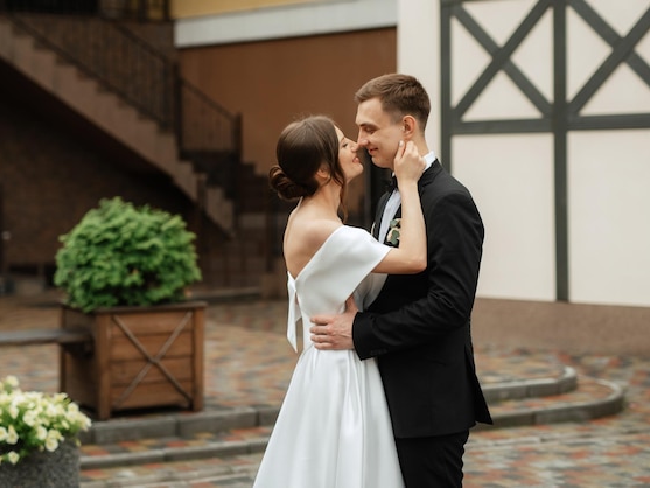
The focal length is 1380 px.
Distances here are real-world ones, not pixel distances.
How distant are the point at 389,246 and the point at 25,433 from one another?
110 inches

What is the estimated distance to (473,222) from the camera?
3.77m

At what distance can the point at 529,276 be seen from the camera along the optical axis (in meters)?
12.2

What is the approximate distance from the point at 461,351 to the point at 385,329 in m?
0.27

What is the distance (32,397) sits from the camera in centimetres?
620

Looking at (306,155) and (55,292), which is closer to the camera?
(306,155)

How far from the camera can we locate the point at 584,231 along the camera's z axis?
11.8 meters

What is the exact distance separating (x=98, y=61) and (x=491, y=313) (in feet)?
34.3

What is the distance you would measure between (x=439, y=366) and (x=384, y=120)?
0.69m

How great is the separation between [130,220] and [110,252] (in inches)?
12.2

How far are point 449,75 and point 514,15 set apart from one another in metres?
0.83

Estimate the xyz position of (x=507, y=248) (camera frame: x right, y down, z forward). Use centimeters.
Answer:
(162, 4, 1226)

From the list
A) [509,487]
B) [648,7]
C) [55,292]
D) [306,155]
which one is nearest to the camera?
[306,155]

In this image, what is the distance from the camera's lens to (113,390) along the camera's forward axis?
828 centimetres

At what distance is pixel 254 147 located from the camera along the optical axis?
21.0 meters

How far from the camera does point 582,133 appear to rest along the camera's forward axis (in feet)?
38.8

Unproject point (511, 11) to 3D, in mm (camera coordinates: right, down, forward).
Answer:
(1664, -2074, 12281)

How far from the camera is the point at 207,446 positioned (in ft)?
25.8

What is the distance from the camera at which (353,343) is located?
12.5ft

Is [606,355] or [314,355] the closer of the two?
[314,355]

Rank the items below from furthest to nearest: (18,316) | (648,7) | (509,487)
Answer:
(18,316)
(648,7)
(509,487)

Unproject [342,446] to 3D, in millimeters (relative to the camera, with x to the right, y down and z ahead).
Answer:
(48, 556, 3785)

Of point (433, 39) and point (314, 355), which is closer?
point (314, 355)
